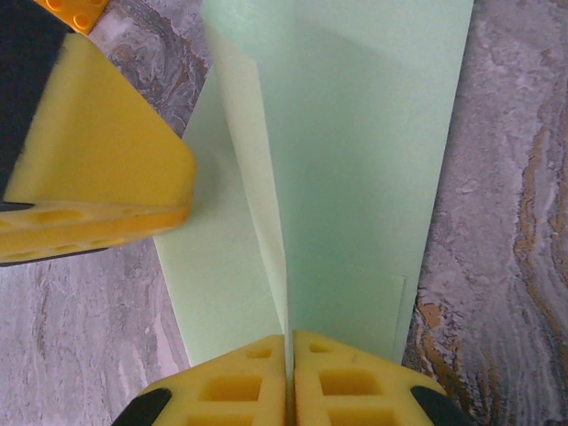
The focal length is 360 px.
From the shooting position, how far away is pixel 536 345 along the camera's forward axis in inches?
2.84

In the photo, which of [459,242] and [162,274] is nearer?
[459,242]

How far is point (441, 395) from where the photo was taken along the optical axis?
60 millimetres

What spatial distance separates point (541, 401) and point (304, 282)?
0.059m

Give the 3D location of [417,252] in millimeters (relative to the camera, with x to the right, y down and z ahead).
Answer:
(33, 10, 89)

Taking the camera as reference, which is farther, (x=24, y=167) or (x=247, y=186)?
(x=247, y=186)

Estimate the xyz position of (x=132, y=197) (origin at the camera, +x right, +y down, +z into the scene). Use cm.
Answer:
(-3.3, -0.3, 7.8)

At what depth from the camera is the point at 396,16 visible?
4.19 inches

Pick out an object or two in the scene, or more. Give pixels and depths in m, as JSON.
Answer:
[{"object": "sheet", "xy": [360, 159], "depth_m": 0.103}]

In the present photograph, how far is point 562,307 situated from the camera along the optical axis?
0.071m

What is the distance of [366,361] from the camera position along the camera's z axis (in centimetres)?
7.3

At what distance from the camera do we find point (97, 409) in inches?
5.47

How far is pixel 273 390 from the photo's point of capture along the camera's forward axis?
0.063m

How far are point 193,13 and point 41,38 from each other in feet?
0.410

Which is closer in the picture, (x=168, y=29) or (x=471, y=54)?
(x=471, y=54)

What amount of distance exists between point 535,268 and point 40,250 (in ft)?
0.426

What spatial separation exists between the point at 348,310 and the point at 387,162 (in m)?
0.042

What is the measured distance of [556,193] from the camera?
7.7 centimetres
